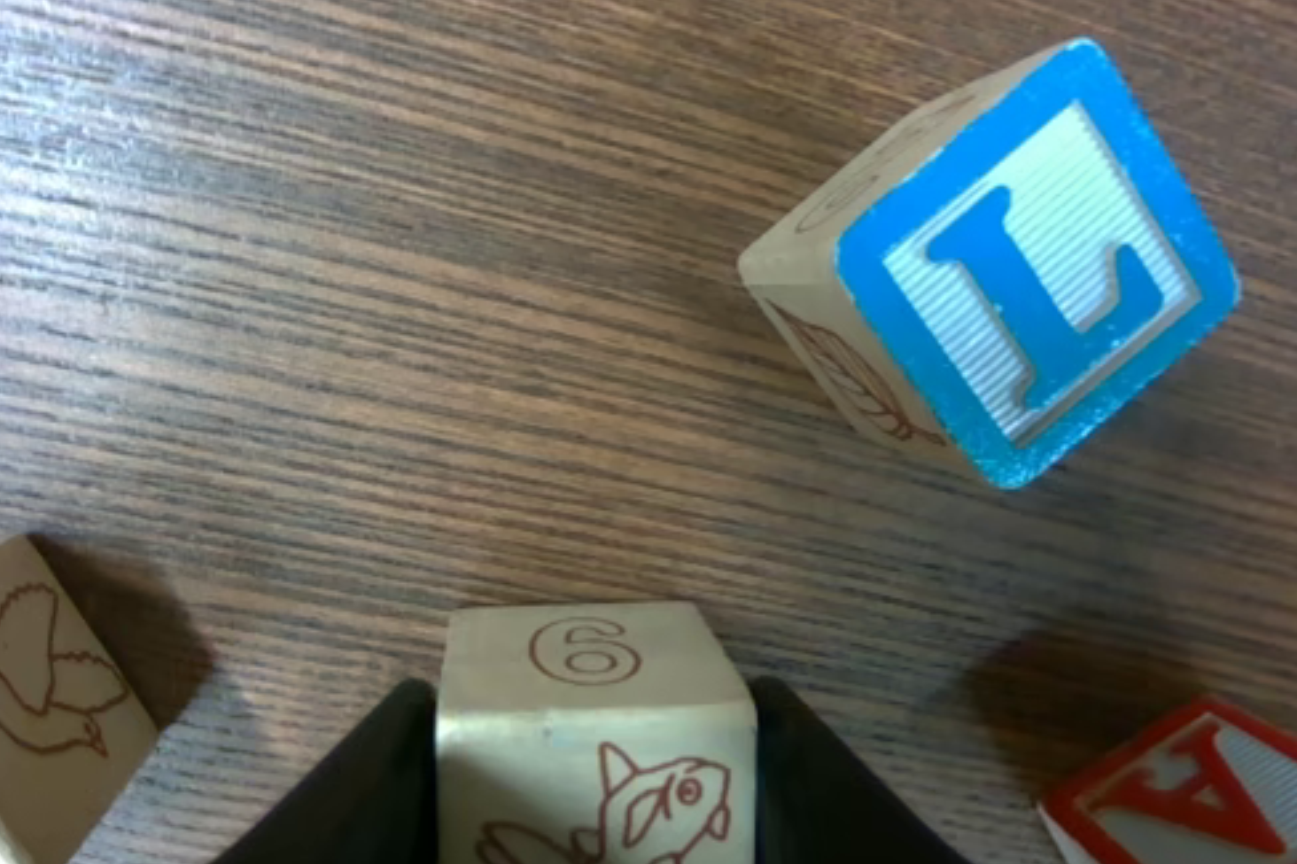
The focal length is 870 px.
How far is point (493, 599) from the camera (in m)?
0.110
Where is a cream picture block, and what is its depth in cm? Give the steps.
Position in the image: (591, 708)
Edge pixels: (437, 749), (753, 749)
Span in pixels = 753 - 437 = 316 px
Real span ~ 3.0 cm
Depth = focal length * real span / span in pixels = 870 * 3.0 / 316 = 8.3 cm
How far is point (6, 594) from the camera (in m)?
0.093
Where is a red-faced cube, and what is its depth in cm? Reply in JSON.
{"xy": [1218, 812], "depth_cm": 10.2}
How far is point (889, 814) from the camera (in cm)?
6.4
